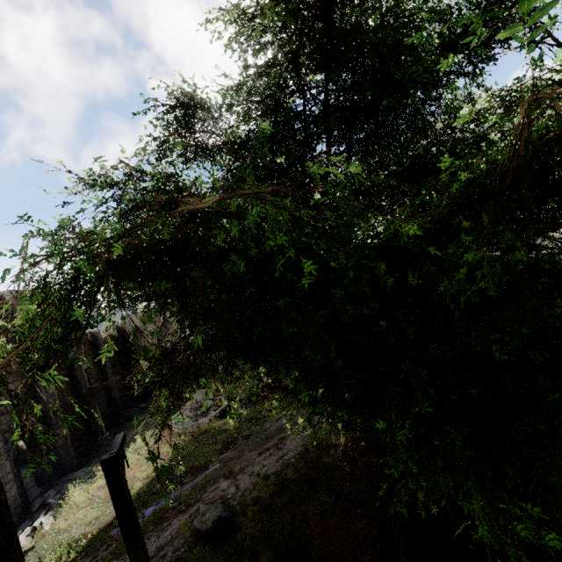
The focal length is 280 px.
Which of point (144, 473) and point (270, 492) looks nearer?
point (270, 492)

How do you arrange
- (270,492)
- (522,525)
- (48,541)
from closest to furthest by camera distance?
(522,525) → (270,492) → (48,541)

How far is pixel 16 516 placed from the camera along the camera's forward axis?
44.7 feet

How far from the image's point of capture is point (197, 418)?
19.4 metres

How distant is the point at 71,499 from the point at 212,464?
7881 millimetres

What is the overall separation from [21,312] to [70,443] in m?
24.1

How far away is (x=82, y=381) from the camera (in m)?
22.4

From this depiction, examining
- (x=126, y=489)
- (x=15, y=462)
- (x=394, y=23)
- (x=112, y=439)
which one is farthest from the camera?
(x=112, y=439)

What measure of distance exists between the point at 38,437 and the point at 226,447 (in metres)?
15.0

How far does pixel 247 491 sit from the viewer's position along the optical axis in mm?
11477

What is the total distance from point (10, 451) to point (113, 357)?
15625 mm

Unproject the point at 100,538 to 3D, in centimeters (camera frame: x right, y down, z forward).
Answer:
(-729, 1041, 1135)

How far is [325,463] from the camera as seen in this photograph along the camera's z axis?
11680 millimetres

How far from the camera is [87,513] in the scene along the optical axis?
13.3 metres

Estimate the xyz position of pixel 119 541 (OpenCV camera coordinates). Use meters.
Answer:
(-6.21, 10.03, 10.83)

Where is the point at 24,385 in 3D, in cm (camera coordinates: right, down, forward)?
(-1551, 628, 1697)

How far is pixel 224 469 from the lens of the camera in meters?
13.3

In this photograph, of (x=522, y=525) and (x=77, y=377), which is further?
(x=77, y=377)

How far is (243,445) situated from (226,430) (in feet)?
8.54

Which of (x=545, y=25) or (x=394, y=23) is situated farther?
(x=394, y=23)

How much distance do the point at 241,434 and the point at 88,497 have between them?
327 inches

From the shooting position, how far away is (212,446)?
15.7 meters

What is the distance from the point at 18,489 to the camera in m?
14.7
